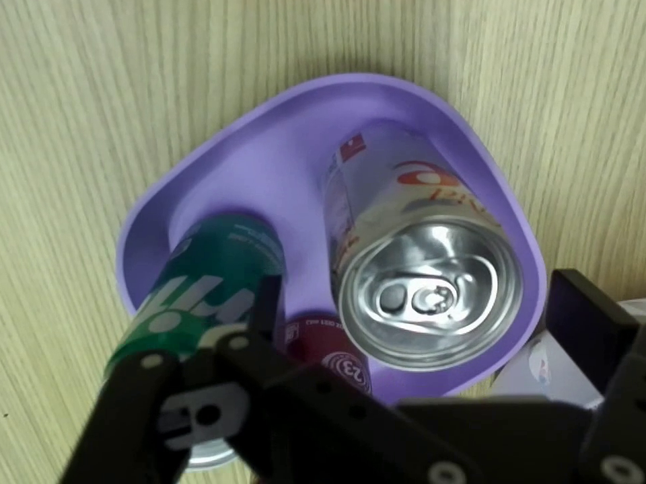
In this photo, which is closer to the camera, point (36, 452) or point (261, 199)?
point (261, 199)

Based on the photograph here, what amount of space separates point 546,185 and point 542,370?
0.09 metres

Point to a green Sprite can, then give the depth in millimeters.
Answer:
(219,268), 195 millimeters

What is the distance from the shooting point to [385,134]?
0.21 m

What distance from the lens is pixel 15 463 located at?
13.24 inches

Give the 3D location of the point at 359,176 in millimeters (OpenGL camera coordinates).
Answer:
(14, 24, -183)

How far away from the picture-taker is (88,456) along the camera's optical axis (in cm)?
8.0

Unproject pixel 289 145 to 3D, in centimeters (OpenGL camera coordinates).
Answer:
(-1.6, 4.5, -23.0)

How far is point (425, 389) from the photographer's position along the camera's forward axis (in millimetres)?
279

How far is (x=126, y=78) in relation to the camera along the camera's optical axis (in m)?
0.22

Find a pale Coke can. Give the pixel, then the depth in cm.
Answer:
(424, 268), 13.8 cm

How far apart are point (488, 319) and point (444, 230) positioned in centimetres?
3.0

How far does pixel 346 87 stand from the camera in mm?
200

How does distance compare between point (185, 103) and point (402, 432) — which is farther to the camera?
point (185, 103)

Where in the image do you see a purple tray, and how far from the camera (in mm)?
(293, 175), 237 mm

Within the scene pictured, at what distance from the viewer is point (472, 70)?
0.715ft

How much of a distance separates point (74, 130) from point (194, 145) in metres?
0.06

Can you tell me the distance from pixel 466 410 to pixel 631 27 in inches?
7.94

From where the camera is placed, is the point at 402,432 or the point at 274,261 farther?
the point at 274,261

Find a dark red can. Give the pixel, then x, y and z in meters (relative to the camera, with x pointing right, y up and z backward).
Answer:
(320, 343), at (-0.001, -0.051, -0.249)

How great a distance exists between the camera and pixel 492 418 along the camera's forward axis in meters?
0.09
